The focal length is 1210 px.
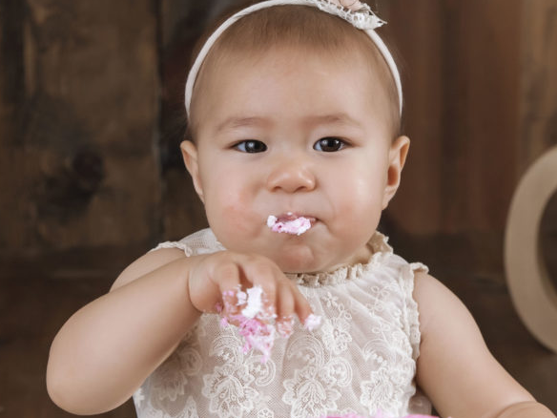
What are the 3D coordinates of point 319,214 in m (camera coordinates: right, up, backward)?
(0.04, 0.00, -1.15)

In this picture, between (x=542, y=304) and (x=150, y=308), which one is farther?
(x=542, y=304)

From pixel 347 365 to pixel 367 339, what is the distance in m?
0.04

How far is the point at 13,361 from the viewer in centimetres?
222

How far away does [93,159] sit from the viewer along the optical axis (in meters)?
2.79

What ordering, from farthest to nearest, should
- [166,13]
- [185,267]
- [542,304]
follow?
[166,13]
[542,304]
[185,267]

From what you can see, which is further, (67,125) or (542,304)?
(67,125)

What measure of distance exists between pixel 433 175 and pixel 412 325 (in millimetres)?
1651

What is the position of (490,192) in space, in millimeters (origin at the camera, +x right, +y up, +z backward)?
(514, 40, -2925)

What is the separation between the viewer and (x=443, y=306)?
4.26 feet

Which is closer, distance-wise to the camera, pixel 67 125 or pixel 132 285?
pixel 132 285

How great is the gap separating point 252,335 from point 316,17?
0.38 meters

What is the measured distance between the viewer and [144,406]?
1298 mm

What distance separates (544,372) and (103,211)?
3.75 ft

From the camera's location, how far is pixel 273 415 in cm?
122

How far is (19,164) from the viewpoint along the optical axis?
9.08 ft

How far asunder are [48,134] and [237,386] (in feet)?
5.38

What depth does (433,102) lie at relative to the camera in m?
2.86

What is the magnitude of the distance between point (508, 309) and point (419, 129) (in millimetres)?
566

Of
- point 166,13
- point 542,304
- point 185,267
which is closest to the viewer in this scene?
point 185,267

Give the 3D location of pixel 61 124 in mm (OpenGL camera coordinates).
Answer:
(-488, 190, -2758)

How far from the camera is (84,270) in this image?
2713 millimetres

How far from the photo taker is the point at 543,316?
2264 millimetres
